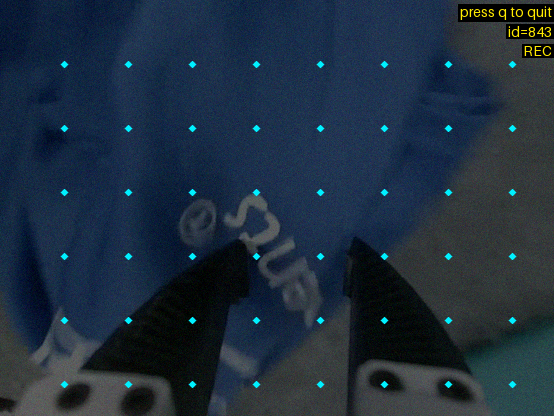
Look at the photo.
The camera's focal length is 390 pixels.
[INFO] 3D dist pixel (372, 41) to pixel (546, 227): 4 inches
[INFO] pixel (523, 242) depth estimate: 7 inches
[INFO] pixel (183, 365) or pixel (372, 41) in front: pixel (183, 365)
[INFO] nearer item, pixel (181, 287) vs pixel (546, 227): pixel (181, 287)
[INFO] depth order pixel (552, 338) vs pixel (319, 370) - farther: pixel (319, 370)
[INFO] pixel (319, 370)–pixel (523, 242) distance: 5 inches
